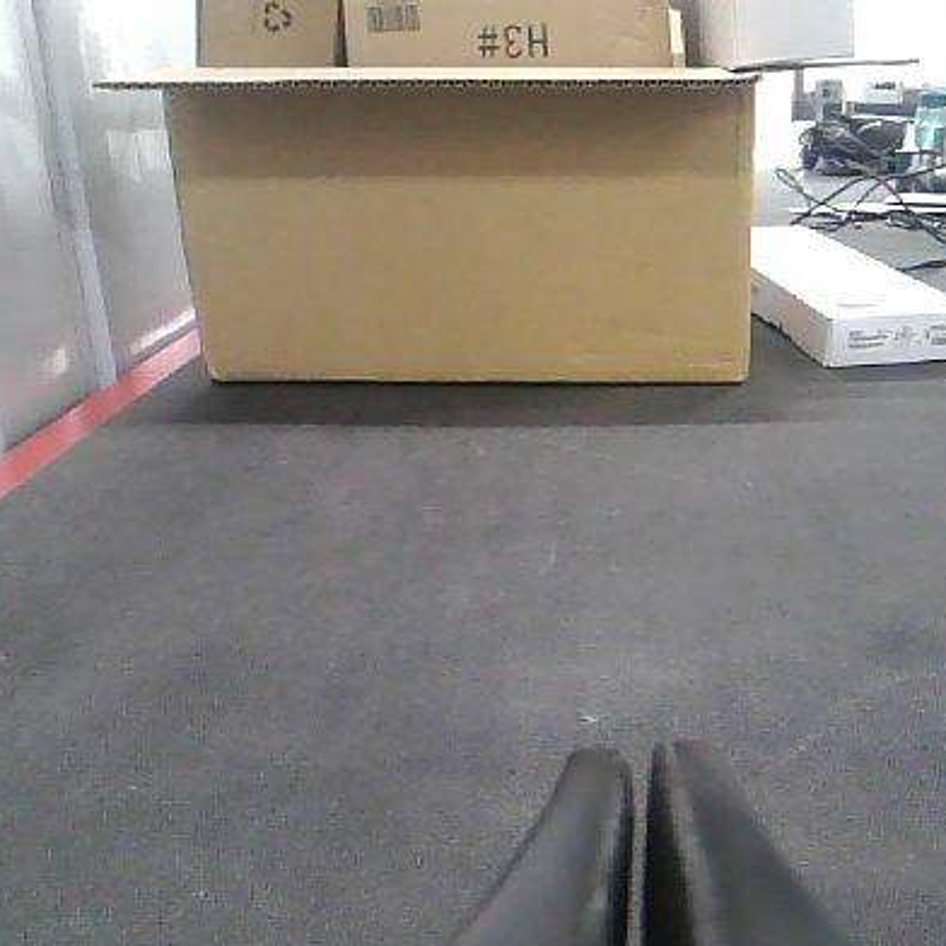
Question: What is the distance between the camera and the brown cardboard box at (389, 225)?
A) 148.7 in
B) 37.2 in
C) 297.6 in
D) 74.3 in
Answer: B

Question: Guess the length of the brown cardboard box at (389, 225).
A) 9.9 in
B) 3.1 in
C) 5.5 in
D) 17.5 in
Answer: D

